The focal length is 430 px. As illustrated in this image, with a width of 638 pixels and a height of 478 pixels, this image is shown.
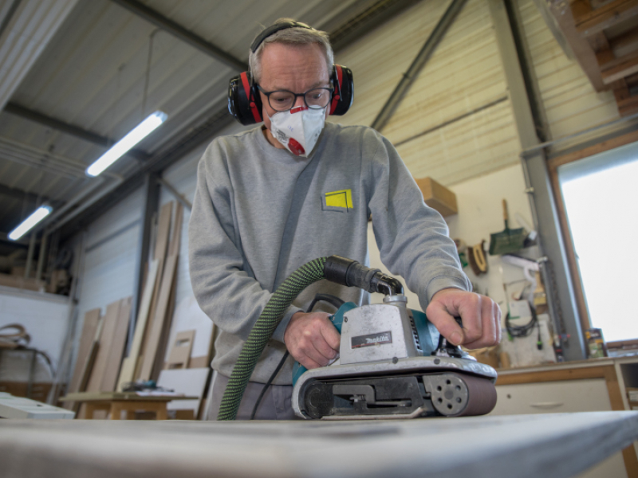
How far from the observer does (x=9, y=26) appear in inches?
152

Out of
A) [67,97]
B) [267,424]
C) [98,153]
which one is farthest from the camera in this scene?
[98,153]

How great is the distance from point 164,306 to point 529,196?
14.7ft

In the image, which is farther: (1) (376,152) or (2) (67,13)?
(2) (67,13)

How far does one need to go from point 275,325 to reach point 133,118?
19.7ft

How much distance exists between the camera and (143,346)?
5.62m

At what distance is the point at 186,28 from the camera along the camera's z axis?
185 inches

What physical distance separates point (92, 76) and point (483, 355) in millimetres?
5351

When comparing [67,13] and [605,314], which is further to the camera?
[67,13]

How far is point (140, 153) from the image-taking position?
673 cm

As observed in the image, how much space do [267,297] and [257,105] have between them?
70 centimetres

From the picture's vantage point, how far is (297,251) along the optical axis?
3.78 feet

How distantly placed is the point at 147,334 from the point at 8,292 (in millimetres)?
3338

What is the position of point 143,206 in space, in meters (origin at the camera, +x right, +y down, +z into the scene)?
(-2.74, -0.50, 6.73)

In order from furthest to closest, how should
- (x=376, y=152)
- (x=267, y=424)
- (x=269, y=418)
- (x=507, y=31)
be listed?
(x=507, y=31) → (x=376, y=152) → (x=269, y=418) → (x=267, y=424)

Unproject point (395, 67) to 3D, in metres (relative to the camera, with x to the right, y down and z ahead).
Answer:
(0.73, -1.63, 4.10)

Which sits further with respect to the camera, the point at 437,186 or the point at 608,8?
the point at 437,186

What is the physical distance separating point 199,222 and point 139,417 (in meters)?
3.16

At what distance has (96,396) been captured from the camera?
9.89 feet

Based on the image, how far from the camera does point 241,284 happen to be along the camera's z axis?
3.23ft

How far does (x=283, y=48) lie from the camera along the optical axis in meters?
1.17

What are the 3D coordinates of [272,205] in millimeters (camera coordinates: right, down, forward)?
(-128, -93, 1184)

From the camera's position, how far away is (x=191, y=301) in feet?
17.5
